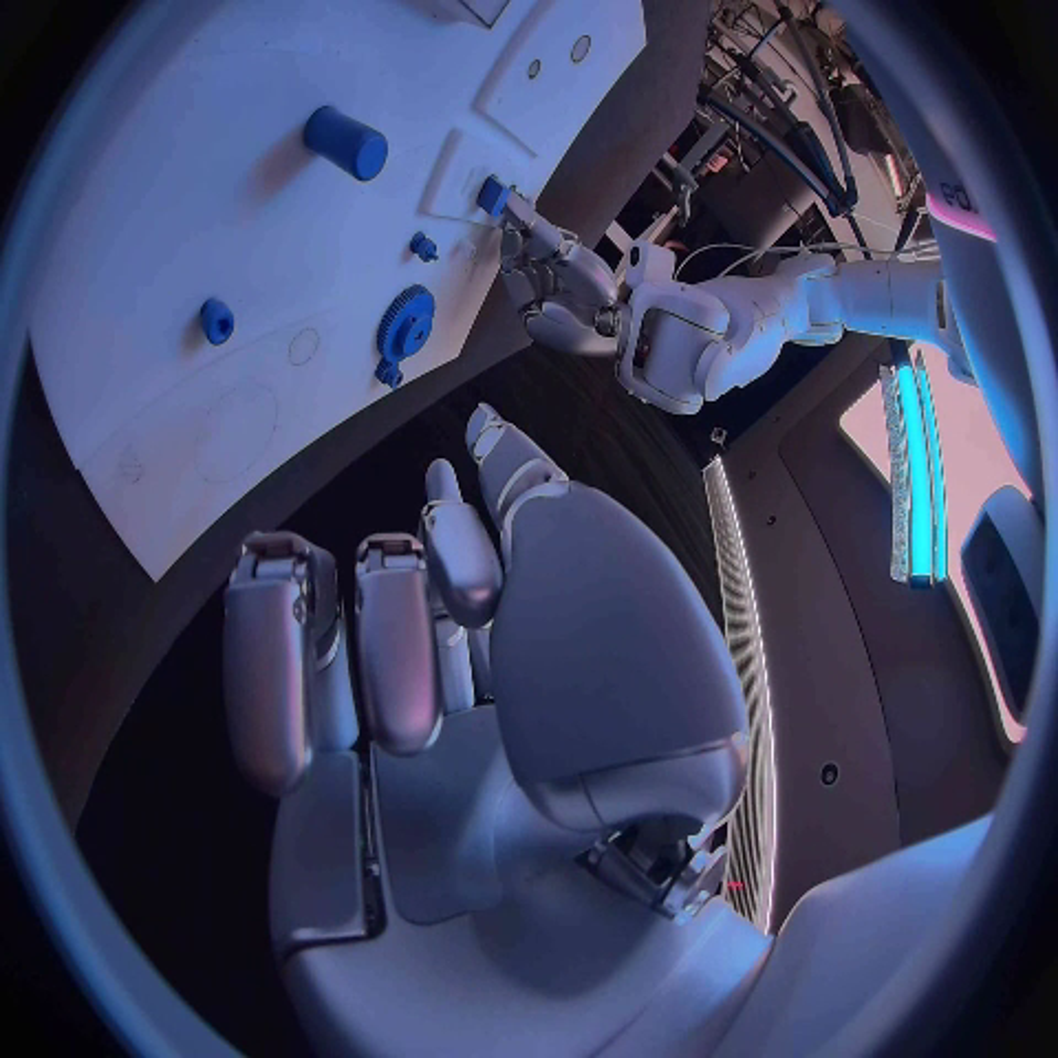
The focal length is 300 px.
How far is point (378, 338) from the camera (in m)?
0.21
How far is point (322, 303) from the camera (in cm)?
13.7
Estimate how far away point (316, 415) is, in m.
0.20
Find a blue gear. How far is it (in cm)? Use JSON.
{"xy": [406, 325], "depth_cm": 21.1}
